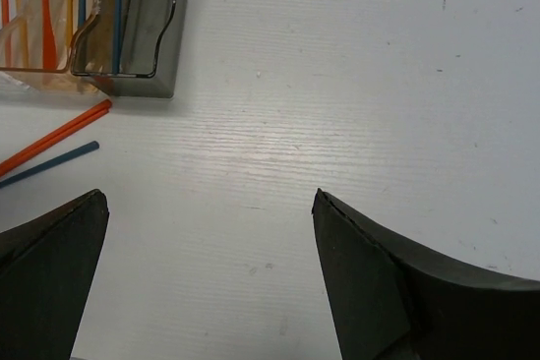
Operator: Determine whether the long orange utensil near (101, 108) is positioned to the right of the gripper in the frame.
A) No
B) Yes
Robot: A) No
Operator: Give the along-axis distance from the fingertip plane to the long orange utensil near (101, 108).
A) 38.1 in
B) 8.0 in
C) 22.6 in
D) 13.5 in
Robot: B) 8.0 in
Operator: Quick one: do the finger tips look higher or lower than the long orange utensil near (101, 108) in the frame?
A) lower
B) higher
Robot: A) lower
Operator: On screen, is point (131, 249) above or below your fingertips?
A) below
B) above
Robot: A) below
